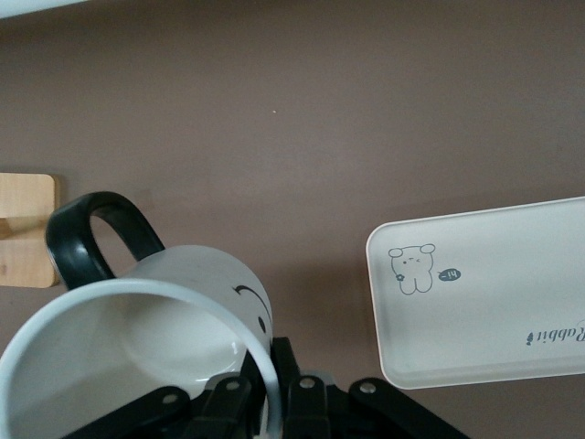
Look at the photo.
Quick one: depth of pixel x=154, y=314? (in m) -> Around 0.201 meters
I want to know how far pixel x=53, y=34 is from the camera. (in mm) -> Around 489 millimeters
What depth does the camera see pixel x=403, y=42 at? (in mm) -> Around 447 millimeters
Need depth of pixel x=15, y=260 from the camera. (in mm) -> Around 496 millimeters
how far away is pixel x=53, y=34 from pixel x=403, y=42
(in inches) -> Around 18.8 inches
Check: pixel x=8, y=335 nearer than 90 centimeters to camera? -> Yes
